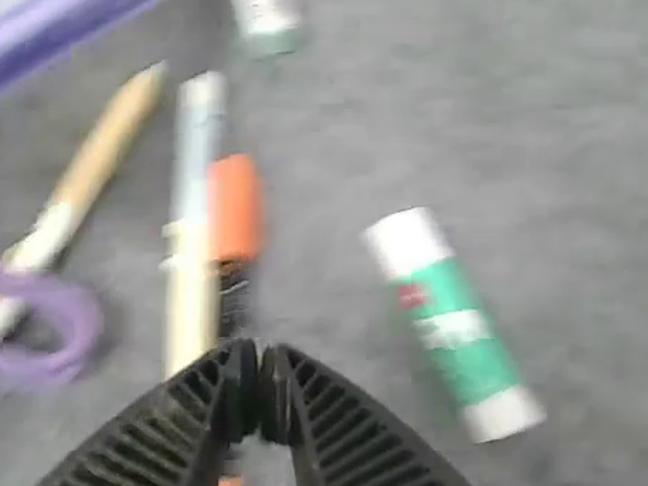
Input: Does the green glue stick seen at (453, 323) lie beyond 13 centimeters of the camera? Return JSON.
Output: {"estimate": true}
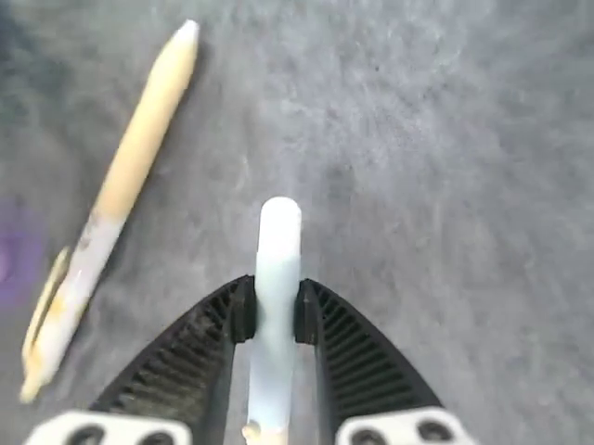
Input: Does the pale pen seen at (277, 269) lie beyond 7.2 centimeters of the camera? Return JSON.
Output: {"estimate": true}
